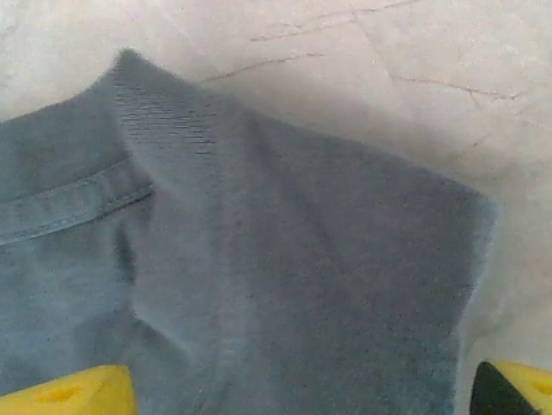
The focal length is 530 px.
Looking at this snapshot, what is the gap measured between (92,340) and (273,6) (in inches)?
4.02

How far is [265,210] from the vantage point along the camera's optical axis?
0.117m

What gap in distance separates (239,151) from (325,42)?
3.4 cm

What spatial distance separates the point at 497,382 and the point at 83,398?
2.49 inches

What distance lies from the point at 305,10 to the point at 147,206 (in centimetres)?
6.4

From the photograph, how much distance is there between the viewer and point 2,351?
0.509 ft

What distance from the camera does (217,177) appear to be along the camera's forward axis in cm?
12.0

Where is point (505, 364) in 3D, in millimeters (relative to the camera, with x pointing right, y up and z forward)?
(38, -26, 85)

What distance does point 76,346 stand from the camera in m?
0.150

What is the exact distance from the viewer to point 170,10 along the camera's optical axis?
146 millimetres

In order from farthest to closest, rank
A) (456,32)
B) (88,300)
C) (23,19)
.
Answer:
(23,19)
(88,300)
(456,32)

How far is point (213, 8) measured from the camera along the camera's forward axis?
0.139 m

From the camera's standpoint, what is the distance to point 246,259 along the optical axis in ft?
0.393

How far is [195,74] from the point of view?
146 millimetres

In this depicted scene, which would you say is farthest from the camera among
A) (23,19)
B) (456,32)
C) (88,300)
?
(23,19)

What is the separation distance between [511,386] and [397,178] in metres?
0.046

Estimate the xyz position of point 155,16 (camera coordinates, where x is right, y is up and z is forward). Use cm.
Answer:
(-3.4, 5.5, 15.0)

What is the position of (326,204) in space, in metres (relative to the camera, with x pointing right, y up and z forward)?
(0.011, 0.001, 0.113)

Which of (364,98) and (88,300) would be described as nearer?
(364,98)

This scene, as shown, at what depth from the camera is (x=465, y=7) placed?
10.5cm

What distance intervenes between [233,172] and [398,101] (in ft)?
0.133

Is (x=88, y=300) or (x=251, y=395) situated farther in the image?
(x=88, y=300)

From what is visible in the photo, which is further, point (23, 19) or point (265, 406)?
point (23, 19)
